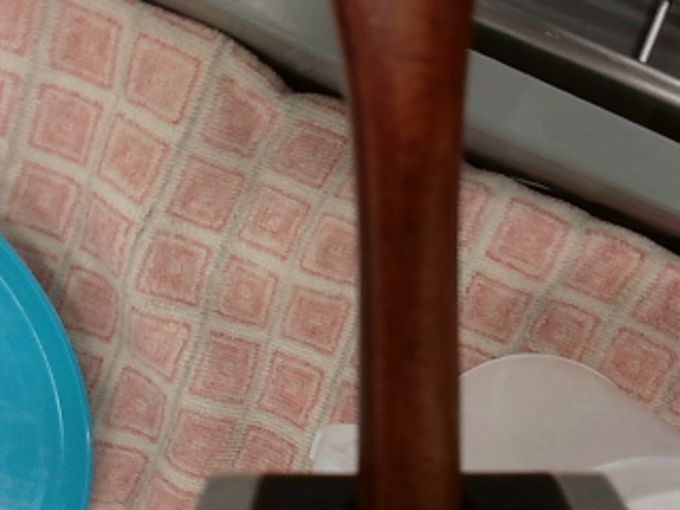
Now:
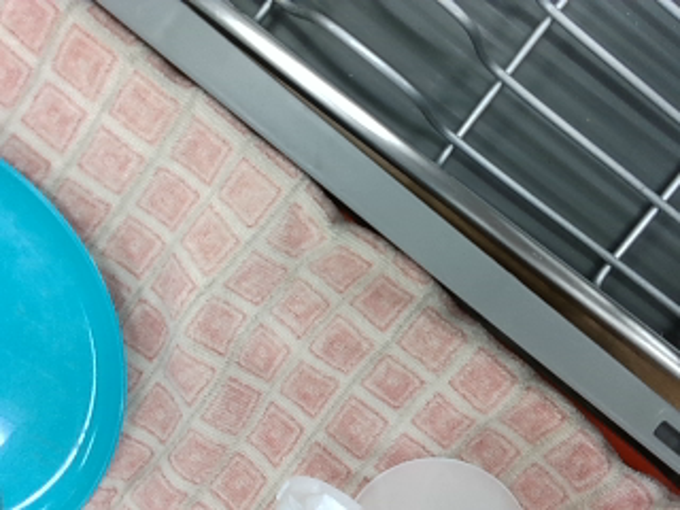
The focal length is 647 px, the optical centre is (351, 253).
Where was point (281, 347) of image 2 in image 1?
[266, 277]
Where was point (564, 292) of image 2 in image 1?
[601, 74]
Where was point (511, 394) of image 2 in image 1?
[568, 244]
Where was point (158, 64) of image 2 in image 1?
out of view
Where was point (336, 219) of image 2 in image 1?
[284, 90]
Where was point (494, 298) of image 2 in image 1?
[512, 111]
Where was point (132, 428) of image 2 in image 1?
[111, 432]
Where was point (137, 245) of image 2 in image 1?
[47, 198]
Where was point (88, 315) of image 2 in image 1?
[6, 298]
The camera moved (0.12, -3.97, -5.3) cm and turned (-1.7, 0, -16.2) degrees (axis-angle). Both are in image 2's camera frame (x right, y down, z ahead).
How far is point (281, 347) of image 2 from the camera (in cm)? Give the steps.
Match in image 1: (266, 277)
Lens distortion: small
Corrected for the turn = (266, 277) rotated by (1.7, 0, 16.2) degrees = (265, 233)
Disparity in y = 233 - 347 = -114 px
Pixels from centre = 233 - 253 = -20 px
Depth = (focal length * move down - pixels from centre * move ahead) / disparity = (647 * (-3.97) - (-20) * (-5.3)) / (-114) = (-2568.59 - 106) / (-114) = -2674.59 / (-114) = 23.5 cm
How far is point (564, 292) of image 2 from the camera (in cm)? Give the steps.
Match in image 1: (601, 74)
Lens distortion: small
Corrected for the turn = (601, 74) rotated by (1.7, 0, 16.2) degrees = (646, 131)
Disparity in y = 131 - 292 = -161 px
Pixels from centre = 131 - 253 = -122 px
Depth = (focal length * move down - pixels from centre * move ahead) / disparity = (647 * (-3.97) - (-122) * (-5.3)) / (-161) = (-2568.59 - 646.6) / (-161) = -3215.19 / (-161) = 20.0 cm
